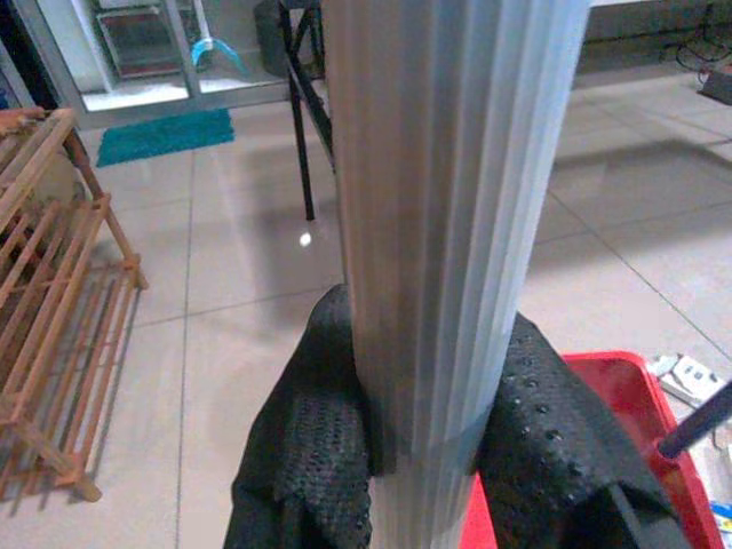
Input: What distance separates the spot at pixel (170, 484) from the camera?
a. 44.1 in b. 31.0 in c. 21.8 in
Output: b
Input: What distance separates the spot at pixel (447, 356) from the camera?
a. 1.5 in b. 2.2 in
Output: b
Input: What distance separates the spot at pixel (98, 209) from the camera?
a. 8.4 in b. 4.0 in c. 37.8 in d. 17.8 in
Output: c
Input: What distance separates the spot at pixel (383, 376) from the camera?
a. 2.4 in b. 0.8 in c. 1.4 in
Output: a
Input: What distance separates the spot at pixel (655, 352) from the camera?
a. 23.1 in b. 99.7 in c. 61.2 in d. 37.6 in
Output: d
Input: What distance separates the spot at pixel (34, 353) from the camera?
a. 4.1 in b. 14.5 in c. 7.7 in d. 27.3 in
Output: d
